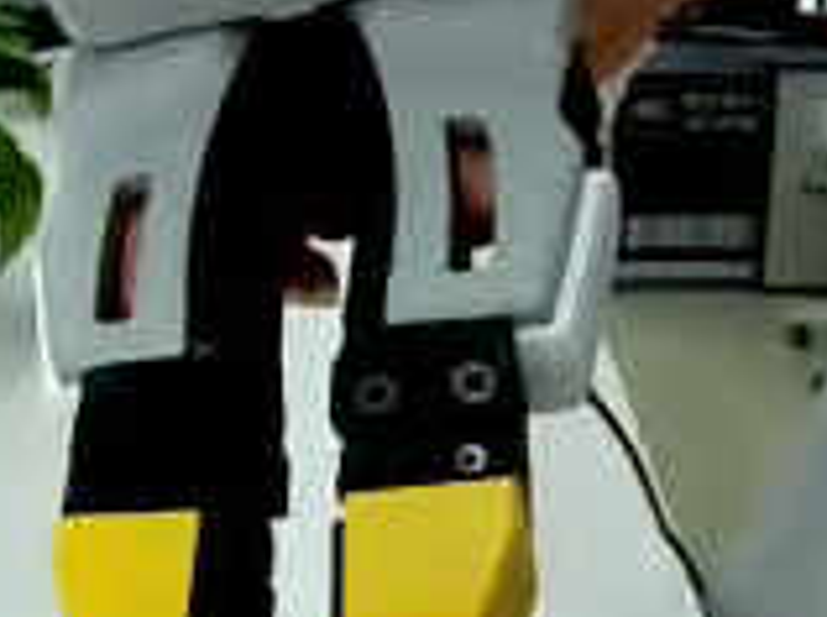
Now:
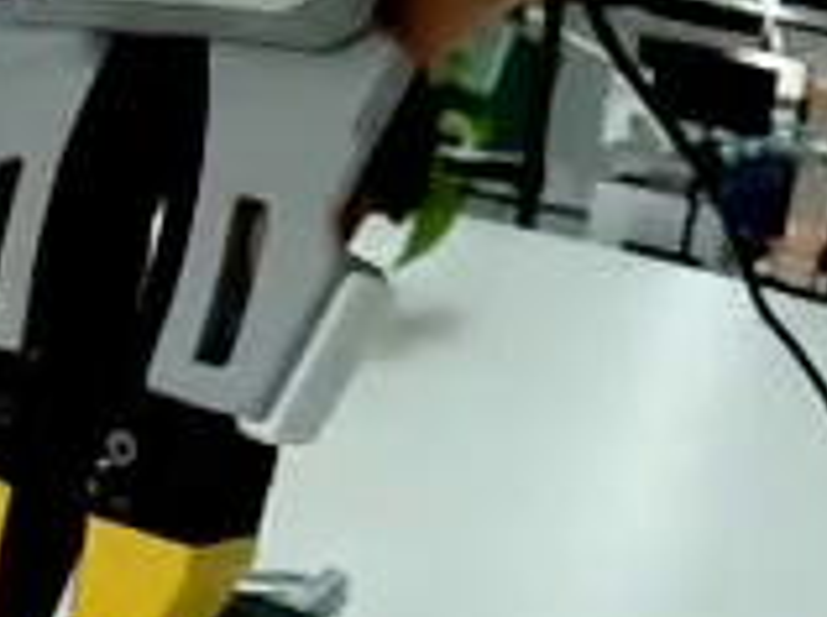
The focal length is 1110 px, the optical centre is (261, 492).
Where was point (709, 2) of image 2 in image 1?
out of view
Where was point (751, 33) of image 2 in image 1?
out of view
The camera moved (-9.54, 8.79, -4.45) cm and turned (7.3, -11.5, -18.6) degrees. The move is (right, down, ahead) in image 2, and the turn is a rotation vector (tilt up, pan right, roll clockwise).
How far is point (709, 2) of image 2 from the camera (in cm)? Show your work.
Same point in image 1: out of view, so can't triangulate
Estimated depth ≈ 552.2 cm
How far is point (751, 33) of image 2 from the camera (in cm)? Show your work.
Same point in image 1: out of view, so can't triangulate
Estimated depth ≈ 562.6 cm
